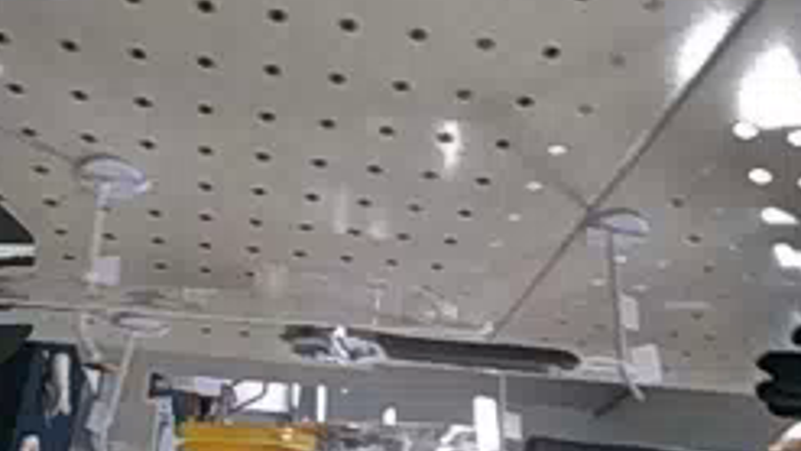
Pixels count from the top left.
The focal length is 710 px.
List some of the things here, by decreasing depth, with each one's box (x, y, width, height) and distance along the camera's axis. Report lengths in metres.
1. white metal pegboard hook: [587, 208, 62, 191]; 0.399 m
2. white metal pegboard hook: [75, 156, 77, 130]; 0.372 m

